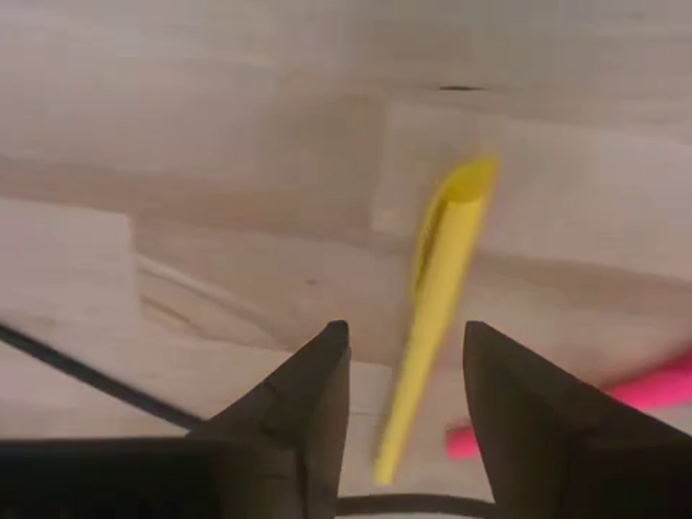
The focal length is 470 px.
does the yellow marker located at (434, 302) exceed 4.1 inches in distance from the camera yes
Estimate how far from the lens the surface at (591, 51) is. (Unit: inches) I'd say 5 inches.
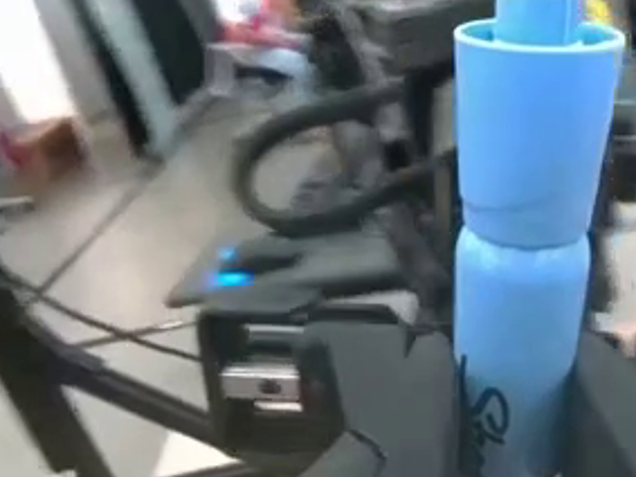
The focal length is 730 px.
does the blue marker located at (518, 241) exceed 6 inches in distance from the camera no
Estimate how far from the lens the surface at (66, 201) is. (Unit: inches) I'd say 204 inches.
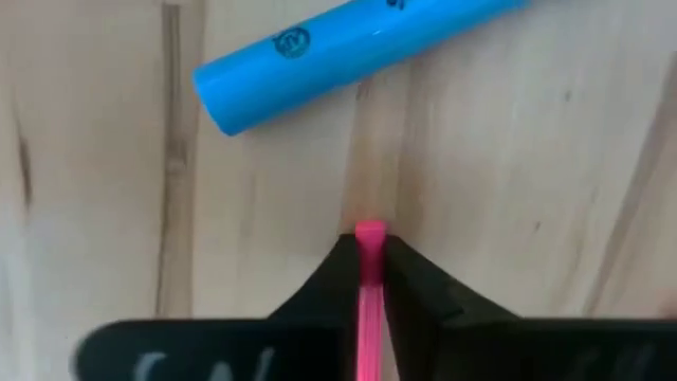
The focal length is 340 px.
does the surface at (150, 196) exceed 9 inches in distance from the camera no
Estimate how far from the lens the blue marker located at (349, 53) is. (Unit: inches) I'd say 3 inches.
